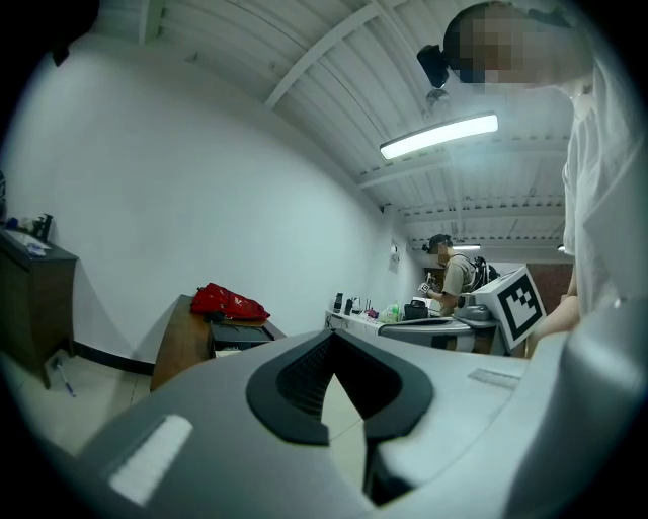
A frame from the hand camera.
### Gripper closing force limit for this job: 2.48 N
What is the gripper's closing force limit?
The gripper's closing force limit is 2.48 N.

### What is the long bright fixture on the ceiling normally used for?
It is used to light the room.

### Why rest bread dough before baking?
Resting lets the gluten relax and gives the yeast time to make the dough rise.

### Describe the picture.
A fisheye view of a white-walled room with two people, a red item on a wooden surface, and a table of small items in the background.

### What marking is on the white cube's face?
A black-and-white square marker pattern.

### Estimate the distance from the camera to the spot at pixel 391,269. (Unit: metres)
2.75 meters.

